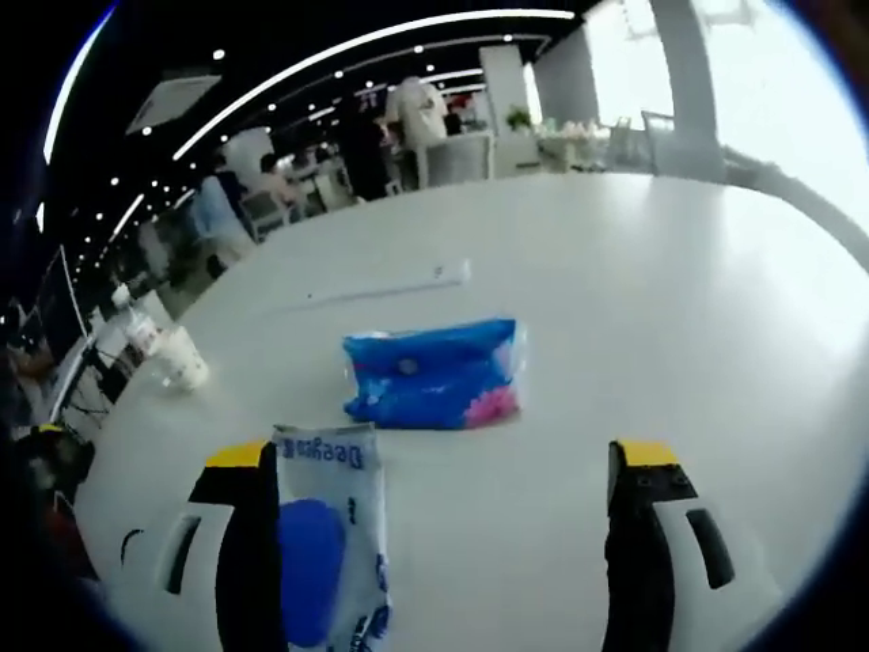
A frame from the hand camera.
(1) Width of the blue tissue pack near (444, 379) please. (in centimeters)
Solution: 7.1 cm
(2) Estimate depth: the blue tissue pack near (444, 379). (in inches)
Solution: 8.2 in
